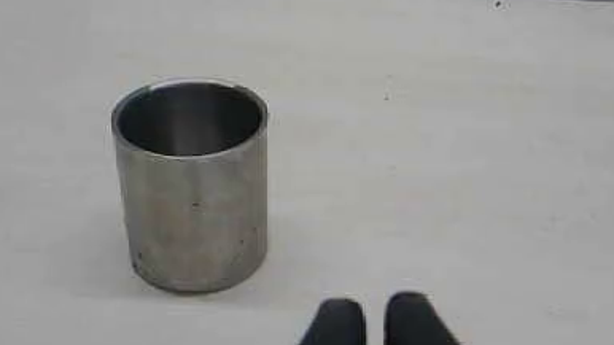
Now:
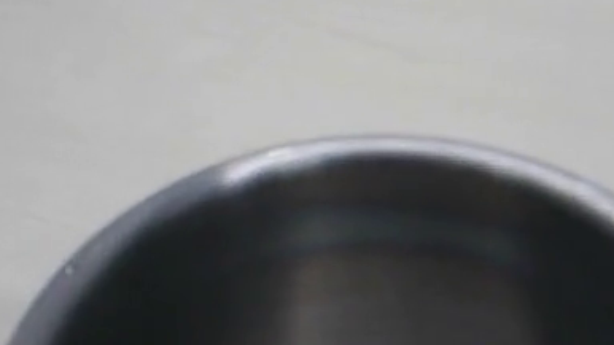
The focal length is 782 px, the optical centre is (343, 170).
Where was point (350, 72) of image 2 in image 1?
[124, 60]
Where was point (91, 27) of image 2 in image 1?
out of view
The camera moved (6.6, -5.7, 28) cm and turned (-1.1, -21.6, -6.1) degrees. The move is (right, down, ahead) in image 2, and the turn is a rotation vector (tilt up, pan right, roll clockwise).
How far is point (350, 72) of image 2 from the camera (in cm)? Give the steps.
Match in image 1: (124, 60)
Lens distortion: small
Without the rotation = (124, 60) rotated by (1.1, 21.6, 6.1) degrees = (437, 41)
Parallax in x = 437 - 350 = 87 px
Pixels from centre = 437 - 343 = 94 px
Depth = (focal length · move right - pixels from centre · move ahead) / parallax = (782 · 6.6 - 94 · 28) / 87 = (5161.2 - 2632) / 87 = 2529.2 / 87 = 29.1 cm
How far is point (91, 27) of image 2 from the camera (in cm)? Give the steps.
Match in image 1: out of view, so can't triangulate
Depth ≈ 32.6 cm
